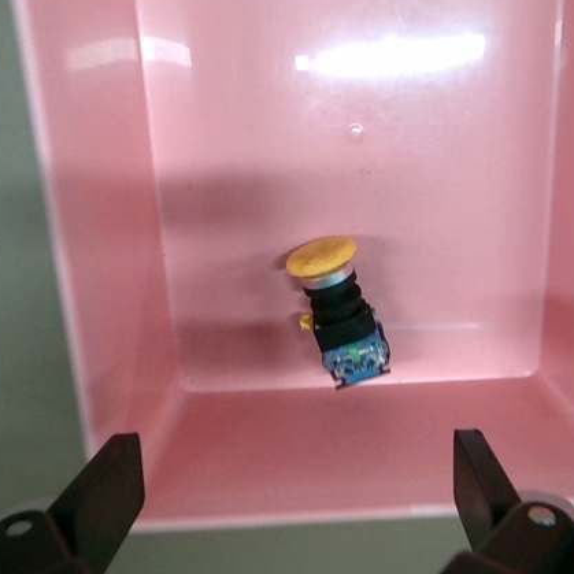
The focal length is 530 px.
Describe the move, relative to the hand, that would put the fingertips at the pink tray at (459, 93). (Unit: cm) Roughly is fine. Reply in plain English.
Answer:
8cm right, 13cm up and 13cm forward to get there.
